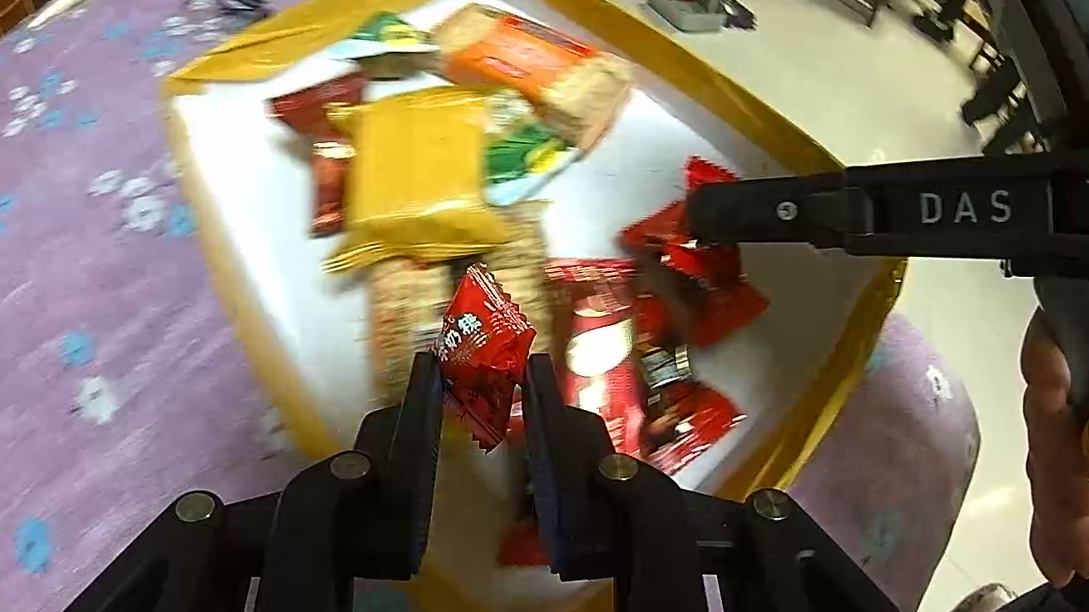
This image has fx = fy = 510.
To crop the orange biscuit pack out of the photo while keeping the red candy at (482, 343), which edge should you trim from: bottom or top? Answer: top
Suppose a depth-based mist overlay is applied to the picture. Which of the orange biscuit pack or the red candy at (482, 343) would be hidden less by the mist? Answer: the red candy
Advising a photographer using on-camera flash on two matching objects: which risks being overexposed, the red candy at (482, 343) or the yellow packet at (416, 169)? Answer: the red candy
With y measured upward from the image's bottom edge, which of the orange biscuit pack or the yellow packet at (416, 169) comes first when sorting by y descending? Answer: the orange biscuit pack
